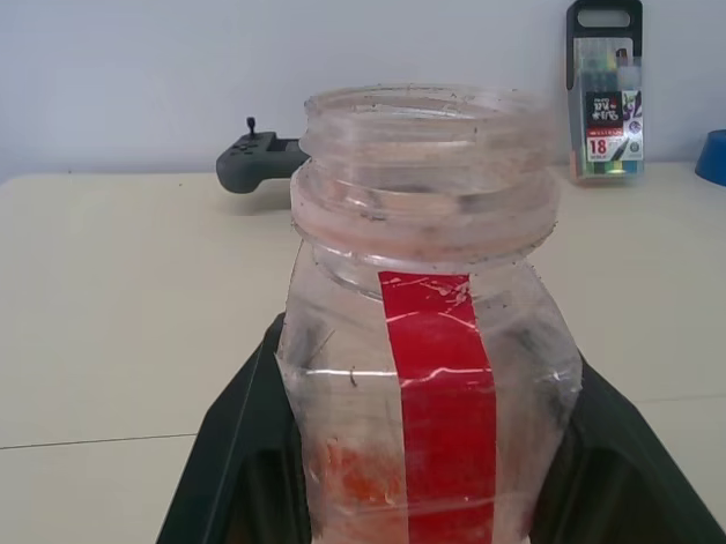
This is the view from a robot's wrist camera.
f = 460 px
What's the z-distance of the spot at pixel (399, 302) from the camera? 0.065 meters
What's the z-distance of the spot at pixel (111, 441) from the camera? 0.205 meters
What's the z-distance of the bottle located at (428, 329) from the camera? 0.063 meters
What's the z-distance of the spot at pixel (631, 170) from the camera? 0.489 meters
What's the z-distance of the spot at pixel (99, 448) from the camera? 0.202 meters
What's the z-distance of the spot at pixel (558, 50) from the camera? 0.517 meters
